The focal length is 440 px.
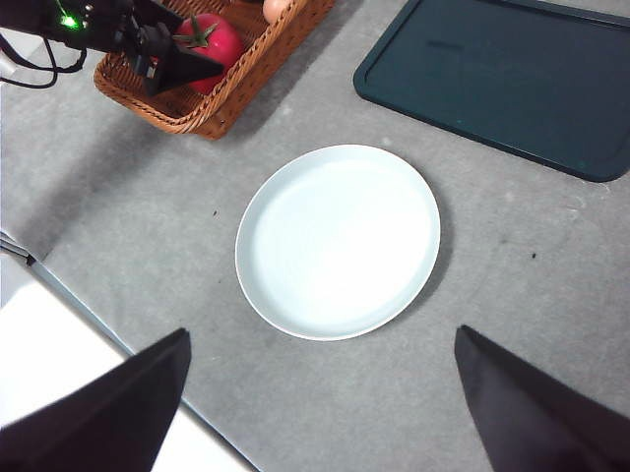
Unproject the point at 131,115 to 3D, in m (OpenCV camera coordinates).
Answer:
(-0.241, -0.150, 0.562)

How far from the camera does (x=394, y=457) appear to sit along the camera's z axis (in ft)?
1.053

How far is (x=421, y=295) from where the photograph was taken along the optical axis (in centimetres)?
36.1

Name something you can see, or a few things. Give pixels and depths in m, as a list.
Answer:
- dark tray (492, 84): 0.417 m
- grey plate (338, 241): 0.400 m

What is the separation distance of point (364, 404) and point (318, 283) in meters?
0.106

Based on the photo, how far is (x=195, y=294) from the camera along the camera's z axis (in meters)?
0.427

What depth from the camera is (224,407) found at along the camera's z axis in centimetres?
37.3

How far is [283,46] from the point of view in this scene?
0.492 metres

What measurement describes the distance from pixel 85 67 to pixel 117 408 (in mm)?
681

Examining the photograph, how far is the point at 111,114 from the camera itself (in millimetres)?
575

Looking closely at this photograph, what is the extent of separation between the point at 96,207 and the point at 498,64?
0.456 meters

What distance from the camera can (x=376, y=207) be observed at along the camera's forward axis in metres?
0.402

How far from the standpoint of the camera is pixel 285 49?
50.3 centimetres

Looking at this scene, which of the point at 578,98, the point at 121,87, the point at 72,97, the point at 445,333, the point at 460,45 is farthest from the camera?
the point at 72,97

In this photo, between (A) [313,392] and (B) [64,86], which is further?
(B) [64,86]

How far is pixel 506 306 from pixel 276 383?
7.62 inches

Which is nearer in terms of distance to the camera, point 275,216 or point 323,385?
point 323,385

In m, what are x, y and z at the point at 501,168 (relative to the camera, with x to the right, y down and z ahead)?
(0.154, -0.057, 0.385)
